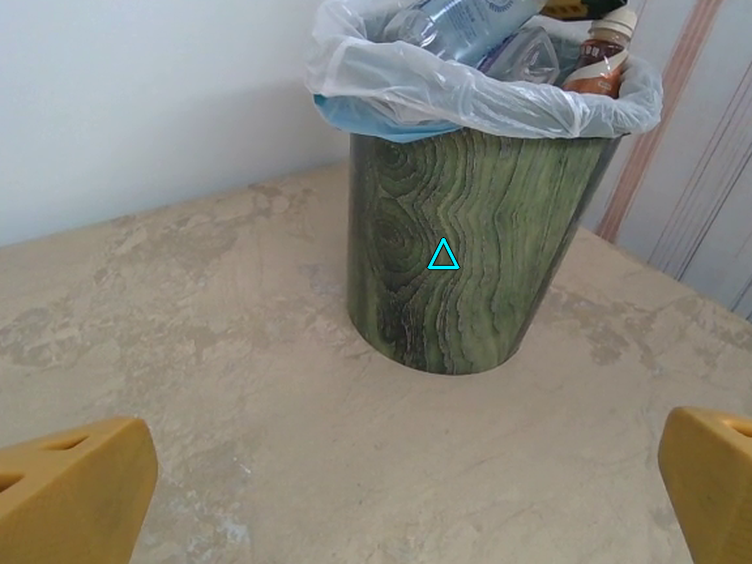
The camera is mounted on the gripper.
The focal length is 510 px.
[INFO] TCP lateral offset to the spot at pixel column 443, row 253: 3.1 centimeters right
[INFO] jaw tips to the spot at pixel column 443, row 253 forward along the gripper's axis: 27.0 centimeters
